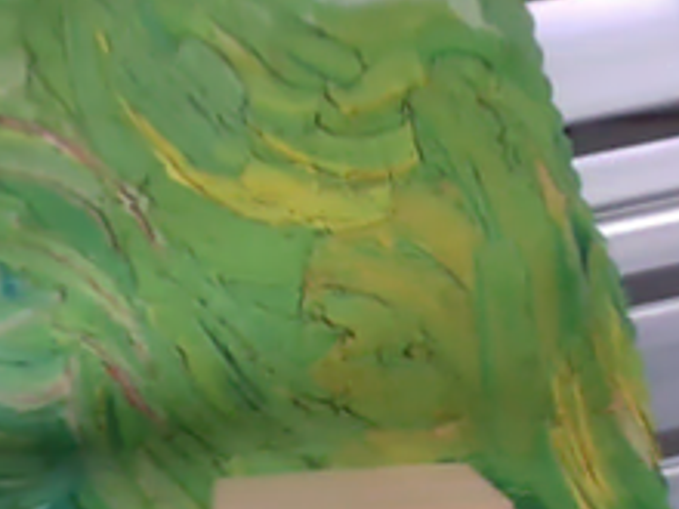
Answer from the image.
the surface at [32, 251] distance to camera: 0.322 meters
real distance the surface at [628, 316] to the surface at [501, 455]: 0.045 meters
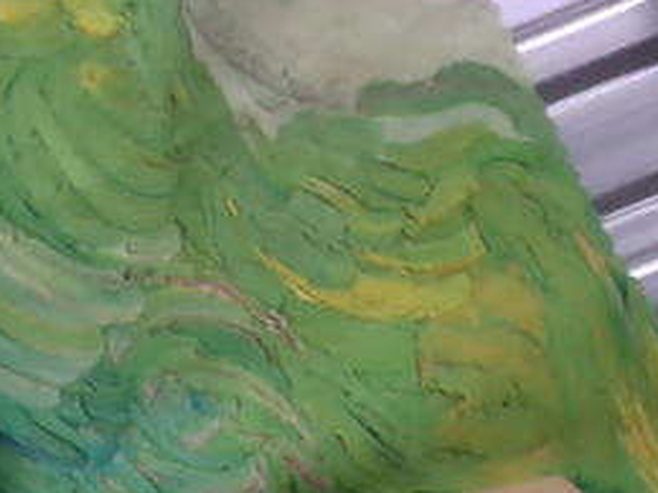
the surface at [174, 468] distance to camera: 0.335 meters
real distance the surface at [174, 468] to the surface at [268, 166]: 0.093 meters
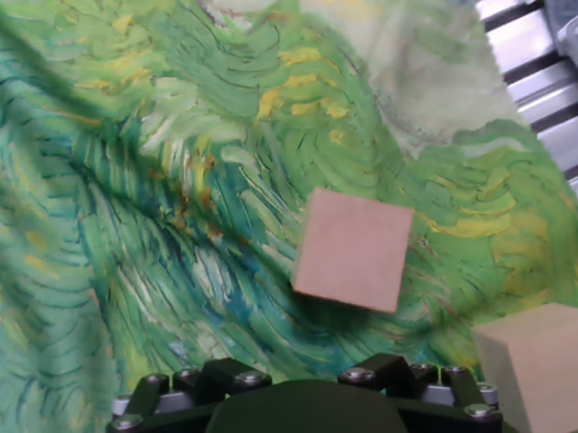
the surface at [155, 123] distance to camera: 0.353 meters
real distance the surface at [410, 190] to the surface at [548, 69]: 0.132 meters
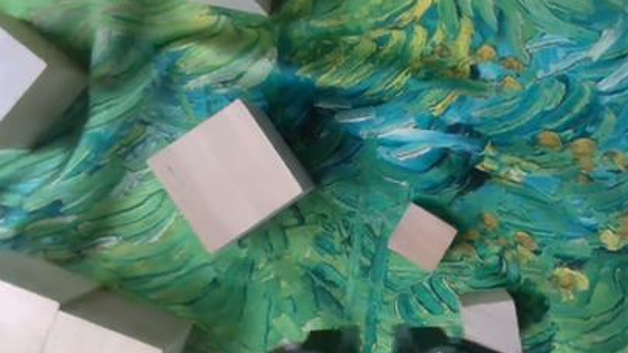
the surface at [129, 281] distance to camera: 0.440 meters
real distance the surface at [456, 50] to the surface at [323, 50]: 0.081 meters
